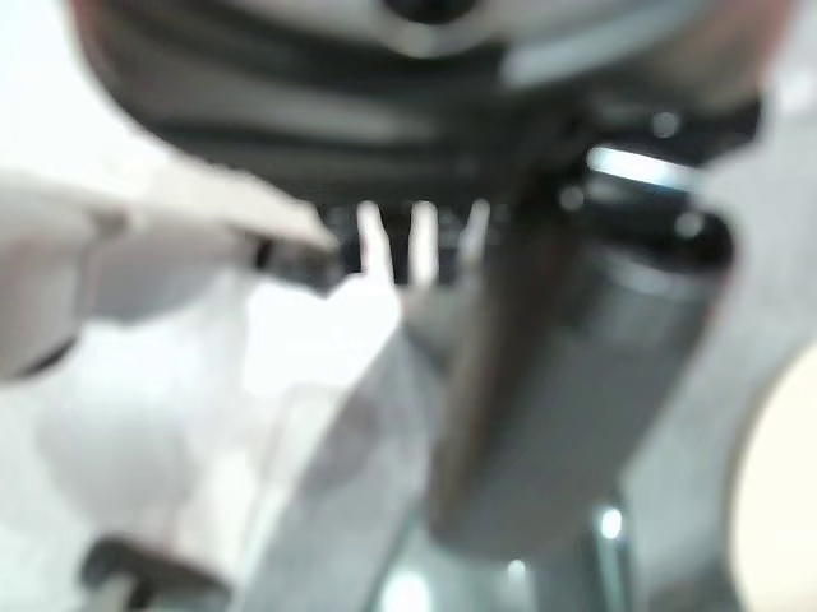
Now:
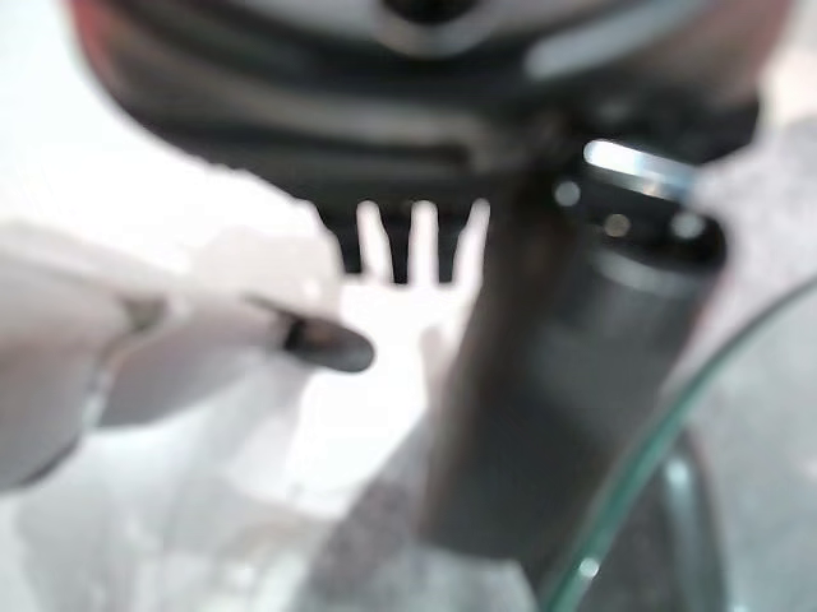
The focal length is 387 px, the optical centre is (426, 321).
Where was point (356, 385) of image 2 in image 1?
[333, 302]
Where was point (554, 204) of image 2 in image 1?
on the gripper
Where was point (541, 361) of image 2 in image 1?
on the gripper
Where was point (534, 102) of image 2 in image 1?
on the gripper
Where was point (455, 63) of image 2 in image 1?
on the gripper
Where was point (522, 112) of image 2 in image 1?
on the gripper
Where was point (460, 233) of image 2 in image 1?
on the gripper
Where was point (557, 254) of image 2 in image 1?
on the gripper
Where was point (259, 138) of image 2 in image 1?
on the gripper
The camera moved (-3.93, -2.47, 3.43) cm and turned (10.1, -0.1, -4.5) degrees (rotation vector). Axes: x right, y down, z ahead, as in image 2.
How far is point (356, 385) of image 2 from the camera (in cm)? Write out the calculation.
Match in image 1: (333, 302)
Lens distortion: small
Corrected for the turn = (333, 302) rotated by (-10.1, 0.1, 4.5) degrees = (332, 363)
Disparity in x = 332 - 356 = -24 px
Pixels from centre = 332 - 426 = -94 px
Depth = (focal length · move right - pixels from centre · move ahead) / disparity = (387 · (-3.93) - (-94) · 3.43) / (-24) = (-1520.91 - (-322.42)) / (-24) = -1198.49 / (-24) = 49.9 cm
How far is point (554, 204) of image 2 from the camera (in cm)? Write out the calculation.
Match in image 1: it moves with the camera, so can't triangulate
Depth ≈ 5.4 cm
